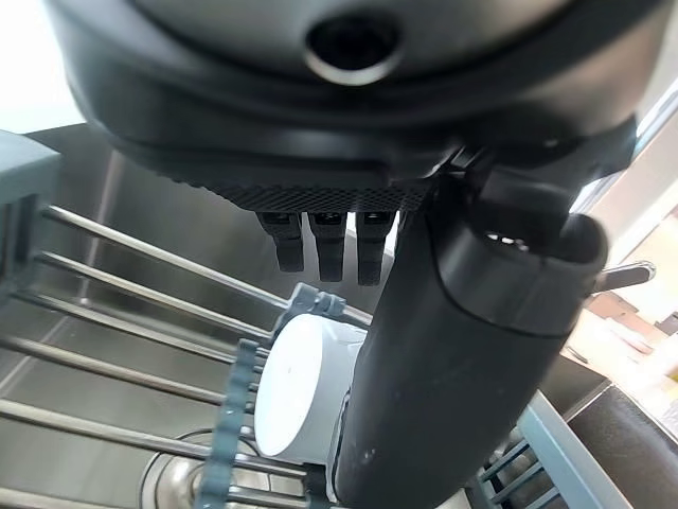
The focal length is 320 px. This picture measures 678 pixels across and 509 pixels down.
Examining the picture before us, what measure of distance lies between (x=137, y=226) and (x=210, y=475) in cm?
22.4

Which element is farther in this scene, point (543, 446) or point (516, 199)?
point (543, 446)

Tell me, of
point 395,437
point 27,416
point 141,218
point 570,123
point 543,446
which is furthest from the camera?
point 141,218

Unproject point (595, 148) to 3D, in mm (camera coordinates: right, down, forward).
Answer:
(40, -20, 53)

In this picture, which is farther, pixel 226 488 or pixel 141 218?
pixel 141 218

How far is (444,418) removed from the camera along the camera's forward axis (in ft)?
0.229

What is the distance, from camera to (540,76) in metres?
0.043

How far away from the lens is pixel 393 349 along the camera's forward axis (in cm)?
6.9

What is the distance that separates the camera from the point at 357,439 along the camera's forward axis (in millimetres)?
85

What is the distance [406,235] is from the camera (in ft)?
0.243

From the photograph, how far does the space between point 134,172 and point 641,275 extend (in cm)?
43.1

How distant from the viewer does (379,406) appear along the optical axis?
0.075 m

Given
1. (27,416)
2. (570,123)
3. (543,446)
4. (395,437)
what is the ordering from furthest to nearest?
(543,446) > (27,416) > (395,437) > (570,123)

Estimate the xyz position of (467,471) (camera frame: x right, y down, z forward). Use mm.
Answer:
(28, 49, 78)

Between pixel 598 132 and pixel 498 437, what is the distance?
6.3 centimetres

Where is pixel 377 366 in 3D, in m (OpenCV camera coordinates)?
(0.005, 0.023, 0.074)

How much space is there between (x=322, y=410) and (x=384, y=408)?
84 mm

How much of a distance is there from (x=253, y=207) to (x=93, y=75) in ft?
0.153

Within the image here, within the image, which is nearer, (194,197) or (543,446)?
(543,446)

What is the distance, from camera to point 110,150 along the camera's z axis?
26.3cm

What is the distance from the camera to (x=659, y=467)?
36.1 centimetres

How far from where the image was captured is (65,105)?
0.222 meters

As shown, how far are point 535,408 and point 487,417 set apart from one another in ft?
0.618
